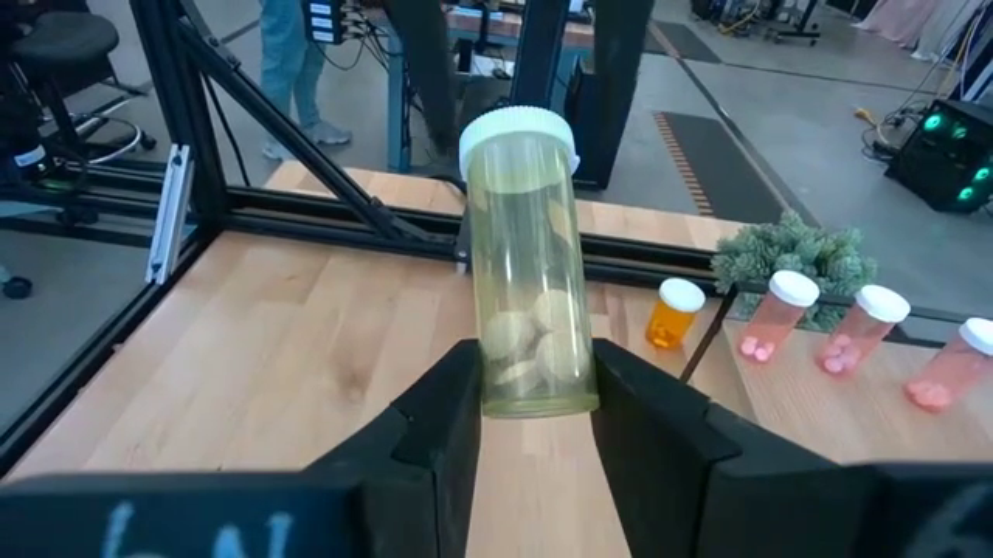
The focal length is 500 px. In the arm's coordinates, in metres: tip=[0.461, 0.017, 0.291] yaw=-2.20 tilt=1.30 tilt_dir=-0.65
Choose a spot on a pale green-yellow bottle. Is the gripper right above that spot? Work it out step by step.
Pale green-yellow bottle: pixel (531, 279)
Where the gripper would land: (544, 360)
Error right in the image ≈ -0.006 m
Error up in the image ≈ 0.003 m
Image right, in the arm's axes = (cos(yaw), sin(yaw)) = (cos(-2.20), sin(-2.20)) = (-0.589, -0.808)
Image up, in the arm's axes = (-sin(yaw), cos(yaw)) = (0.808, -0.589)
Move = error right × image right + error up × image up = -0.006 × (-0.589, -0.808) + 0.003 × (0.808, -0.589) = (0.006, 0.003) m
Goal = tip + move = (0.461, 0.017) + (0.006, 0.003) = (0.467, 0.020) m
Distance to move = √(0.006² + 0.003²) = 0.007 m
Lined up (within 0.02 m)? 0.007 < 0.02, so yes
